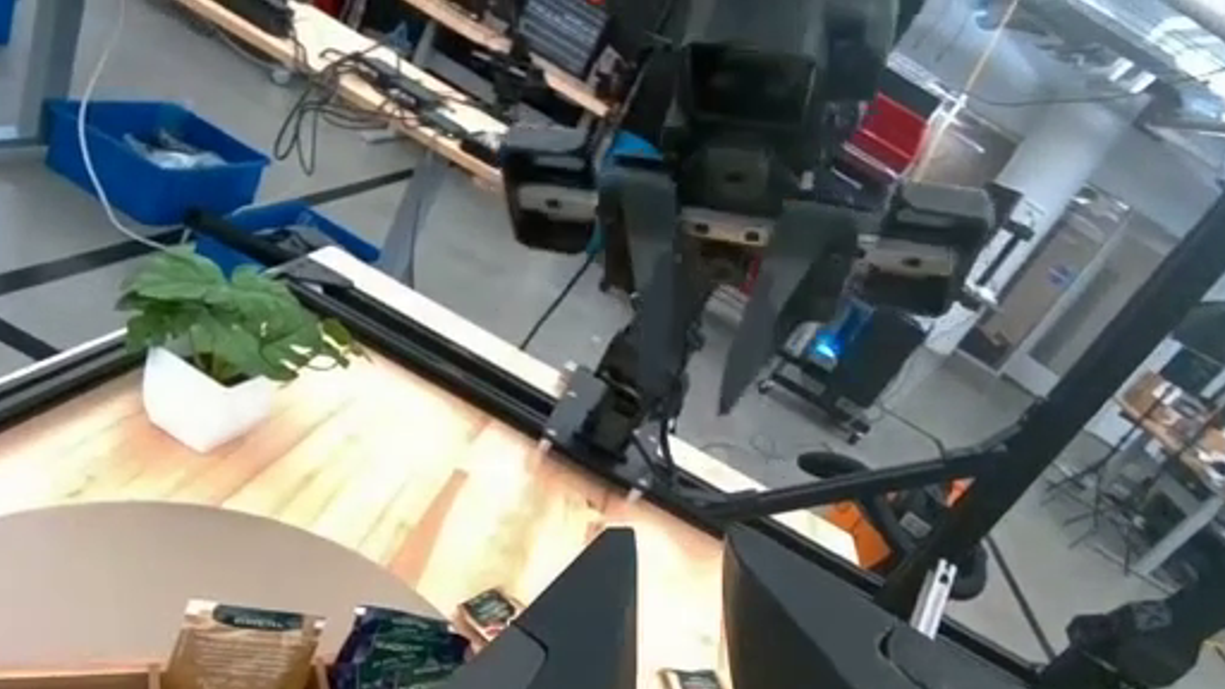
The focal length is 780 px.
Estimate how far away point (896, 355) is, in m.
3.888
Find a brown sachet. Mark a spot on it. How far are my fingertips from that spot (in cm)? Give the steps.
Where the fingertips would meet: at (683, 568), depth ≈ 11.0 cm
Brown sachet: at (240, 661), depth ≈ 37.4 cm
Forward = object depth - fingertip depth = 37.4 - 11.0 = 26.4 cm
Right of the fingertips ≈ -19.1 cm
Down from the fingertips ≈ 9.2 cm
Distance = sqrt(forward^2 + right^2 + down^2) = sqrt(26.4^2 + (-19.1)^2 + 9.2^2) = 33.9 cm
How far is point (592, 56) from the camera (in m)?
4.226
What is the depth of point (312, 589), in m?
0.505
